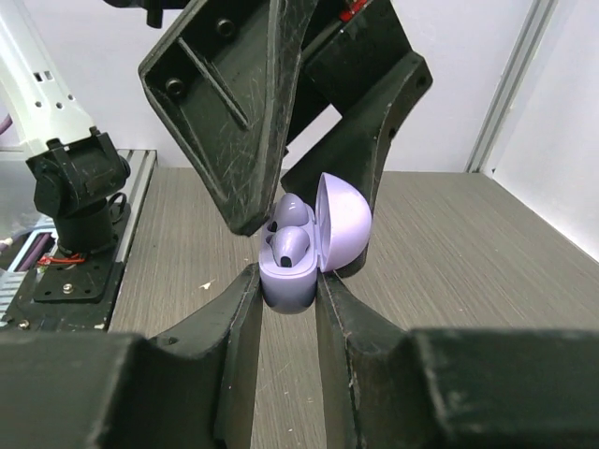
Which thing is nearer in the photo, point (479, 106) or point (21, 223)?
point (21, 223)

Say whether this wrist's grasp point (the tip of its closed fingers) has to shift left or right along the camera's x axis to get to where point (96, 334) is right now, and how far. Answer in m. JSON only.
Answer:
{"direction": "left", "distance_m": 0.016}

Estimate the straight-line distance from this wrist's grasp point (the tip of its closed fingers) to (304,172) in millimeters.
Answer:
73

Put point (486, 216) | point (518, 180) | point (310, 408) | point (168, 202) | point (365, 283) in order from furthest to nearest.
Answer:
1. point (518, 180)
2. point (486, 216)
3. point (168, 202)
4. point (365, 283)
5. point (310, 408)

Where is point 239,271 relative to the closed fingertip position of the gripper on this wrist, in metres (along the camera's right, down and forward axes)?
(-0.069, 0.038, 0.325)

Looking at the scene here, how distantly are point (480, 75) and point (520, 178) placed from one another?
0.229m

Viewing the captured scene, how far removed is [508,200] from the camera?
724 mm

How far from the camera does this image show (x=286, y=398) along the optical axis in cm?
34.0

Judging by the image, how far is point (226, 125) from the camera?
0.132 m

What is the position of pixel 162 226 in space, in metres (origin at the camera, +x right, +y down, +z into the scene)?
(-0.193, -0.003, 0.535)

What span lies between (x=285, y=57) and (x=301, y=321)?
0.336 metres

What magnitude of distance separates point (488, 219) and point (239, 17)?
0.636 metres

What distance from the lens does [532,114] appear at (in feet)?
2.401

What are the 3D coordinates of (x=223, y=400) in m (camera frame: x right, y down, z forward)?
(-0.013, 0.031, 0.066)

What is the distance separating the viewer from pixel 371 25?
0.171 meters

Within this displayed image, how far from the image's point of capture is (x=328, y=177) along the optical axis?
0.441 ft

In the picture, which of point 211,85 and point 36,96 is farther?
point 36,96

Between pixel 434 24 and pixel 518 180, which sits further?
pixel 518 180

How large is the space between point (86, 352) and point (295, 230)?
0.098 metres

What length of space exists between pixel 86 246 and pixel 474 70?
767 millimetres

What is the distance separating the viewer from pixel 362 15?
166mm

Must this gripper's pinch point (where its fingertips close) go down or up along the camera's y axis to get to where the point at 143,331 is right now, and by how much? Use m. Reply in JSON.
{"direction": "down", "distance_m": 0.090}

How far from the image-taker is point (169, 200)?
0.595m

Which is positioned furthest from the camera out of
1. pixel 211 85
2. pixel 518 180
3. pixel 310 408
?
pixel 518 180

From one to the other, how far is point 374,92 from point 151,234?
41.4cm

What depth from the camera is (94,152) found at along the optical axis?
39.7 cm

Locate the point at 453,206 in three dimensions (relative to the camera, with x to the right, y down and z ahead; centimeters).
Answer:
(29.5, -4.2, 68.1)
